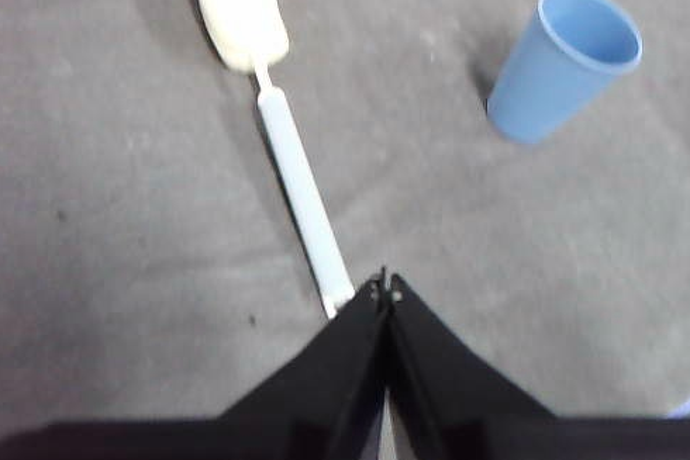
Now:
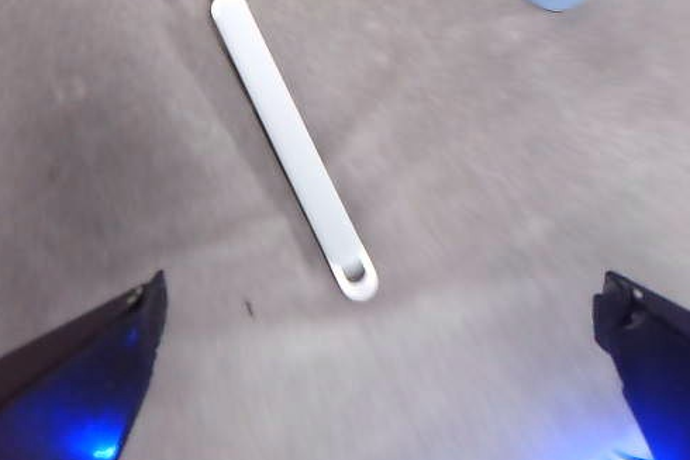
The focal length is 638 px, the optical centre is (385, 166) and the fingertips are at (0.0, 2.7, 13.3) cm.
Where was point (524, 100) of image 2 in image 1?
[491, 203]
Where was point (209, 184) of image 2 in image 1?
[233, 224]
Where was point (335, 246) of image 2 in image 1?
[329, 284]
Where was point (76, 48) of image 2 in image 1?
[148, 113]
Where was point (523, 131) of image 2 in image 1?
[488, 225]
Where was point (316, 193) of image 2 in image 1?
[319, 242]
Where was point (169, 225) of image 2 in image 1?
[197, 248]
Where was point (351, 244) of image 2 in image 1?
[342, 284]
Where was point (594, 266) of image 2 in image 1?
[539, 336]
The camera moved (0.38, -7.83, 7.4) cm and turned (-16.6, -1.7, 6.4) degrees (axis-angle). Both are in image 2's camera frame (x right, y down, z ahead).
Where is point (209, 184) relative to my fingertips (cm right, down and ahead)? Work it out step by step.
In image 1: (233, 224)
Lens distortion: small
Without the rotation = (233, 224) rotated by (16.6, 1.7, -6.4) degrees = (248, 54)
Parallax in y = 54 − 184 = -130 px
Pixels from centre = 54 − 166 = -112 px
Depth = (focal length × move down − pixels from centre × move ahead) / parallax = (638 × (-7.83) − (-112) × 7.4) / (-130) = (-4995.54 − (-828.8)) / (-130) = -4166.74 / (-130) = 32.1 cm
Right of the camera = (x − centre x) × depth / focal length = (209 − 385) × 32.1 / 638 = -8.9 cm
Down from the camera = (y − centre y) × depth / focal length = (184 − 166) × 32.1 / 638 = 0.9 cm
From the fingertips = (right, down, depth) − fingertips = (-8.9, 0.9, 32.1) − (0.0, 2.7, 13.3) = (-8.9, -1.8, 18.8) cm
If I closed now, would that point be between the fingertips? no
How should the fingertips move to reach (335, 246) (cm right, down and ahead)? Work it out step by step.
In image 1: (329, 284)
Lens distortion: small
Without the rotation = (329, 284) rotated by (16.6, 1.7, -6.4) degrees = (352, 102)
Parallax in y = 102 − 246 = -144 px
Pixels from centre = 102 − 166 = -64 px
Depth = (focal length × move down − pixels from centre × move ahead) / parallax = (638 × (-7.83) − (-64) × 7.4) / (-144) = (-4995.54 − (-473.6)) / (-144) = -4521.94 / (-144) = 31.4 cm
Right of the camera = (x − centre x) × depth / focal length = (335 − 385) × 31.4 / 638 = -2.5 cm
Down from the camera = (y − centre y) × depth / focal length = (246 − 166) × 31.4 / 638 = 3.9 cm
From the fingertips = (right, down, depth) − fingertips = (-2.5, 3.9, 31.4) − (0.0, 2.7, 13.3) = (-2.5, 1.2, 18.1) cm
If I closed now, would that point be between the fingertips? no
